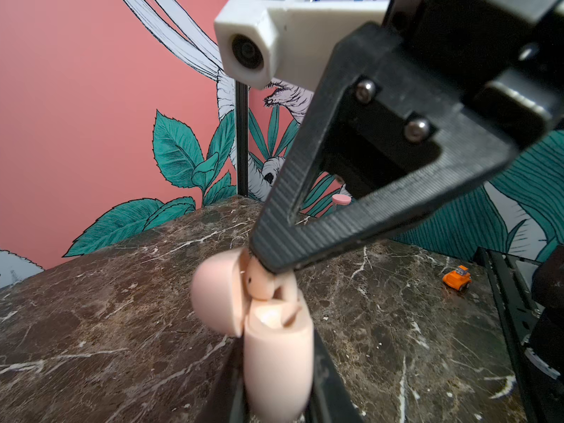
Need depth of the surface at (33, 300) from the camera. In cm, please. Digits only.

37.3

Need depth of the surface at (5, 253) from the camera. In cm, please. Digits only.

41.6

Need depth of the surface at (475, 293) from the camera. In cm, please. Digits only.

43.9

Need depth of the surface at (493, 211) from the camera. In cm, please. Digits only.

55.0

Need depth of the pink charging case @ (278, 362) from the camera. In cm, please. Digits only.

6.3

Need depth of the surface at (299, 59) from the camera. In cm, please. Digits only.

12.5

